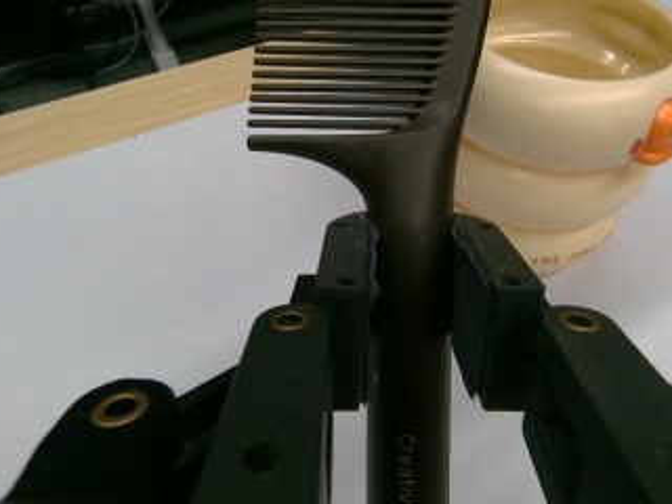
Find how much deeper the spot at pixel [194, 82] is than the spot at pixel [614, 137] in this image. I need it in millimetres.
~218 mm.
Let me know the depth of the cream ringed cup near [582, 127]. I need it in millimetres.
~137 mm.
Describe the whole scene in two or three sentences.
A black two-fingered gripper holds a dark comb upright by its handle, with the teeth pointing left. Behind it to the right, a cream cup with rounded, ringed sides and an orange detail stands on a white surface. A light wooden strip borders the surface, with a dark area and some cables beyond it.
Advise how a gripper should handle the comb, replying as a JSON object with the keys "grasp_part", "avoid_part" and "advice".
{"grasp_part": "handle", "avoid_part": "teeth", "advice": "Close the jaws on opposite sides of the smooth handle with moderate force, and keep the thin teeth from catching or bending against other objects."}
